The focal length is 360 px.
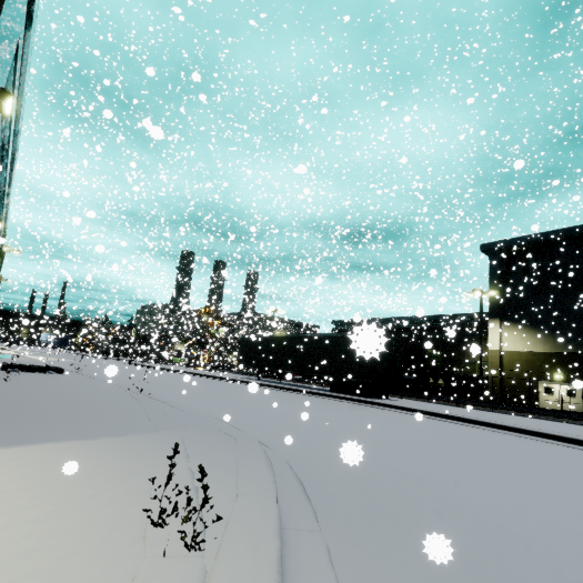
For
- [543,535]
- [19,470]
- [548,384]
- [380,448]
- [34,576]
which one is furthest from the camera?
[548,384]

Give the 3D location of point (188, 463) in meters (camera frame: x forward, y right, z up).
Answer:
(3.70, -1.08, -1.82)

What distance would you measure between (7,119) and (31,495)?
1173 centimetres

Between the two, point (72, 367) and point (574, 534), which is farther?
point (72, 367)

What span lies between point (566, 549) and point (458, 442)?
600 cm

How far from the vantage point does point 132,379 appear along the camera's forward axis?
19496 mm

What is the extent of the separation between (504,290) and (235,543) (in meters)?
38.4

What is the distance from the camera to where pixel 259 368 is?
28427 millimetres

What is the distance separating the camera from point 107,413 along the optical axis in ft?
20.7

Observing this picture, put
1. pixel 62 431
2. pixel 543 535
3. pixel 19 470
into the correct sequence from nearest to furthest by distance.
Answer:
pixel 19 470 < pixel 543 535 < pixel 62 431

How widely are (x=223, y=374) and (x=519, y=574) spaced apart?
3282cm

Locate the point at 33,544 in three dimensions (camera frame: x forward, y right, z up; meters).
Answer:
(1.93, -1.41, -1.39)

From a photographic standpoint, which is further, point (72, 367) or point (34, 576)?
point (72, 367)

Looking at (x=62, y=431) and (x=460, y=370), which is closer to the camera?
(x=62, y=431)

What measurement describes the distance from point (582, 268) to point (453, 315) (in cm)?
1798

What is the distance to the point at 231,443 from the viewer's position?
4822mm

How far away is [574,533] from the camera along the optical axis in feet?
11.5

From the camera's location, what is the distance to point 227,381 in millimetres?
26795

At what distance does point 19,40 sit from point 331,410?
1357 centimetres

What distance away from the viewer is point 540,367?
1198 inches

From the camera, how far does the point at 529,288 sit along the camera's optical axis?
3255 cm

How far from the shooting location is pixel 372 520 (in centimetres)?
336

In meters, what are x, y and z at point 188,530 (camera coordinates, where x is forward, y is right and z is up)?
(2.22, -0.65, -1.52)
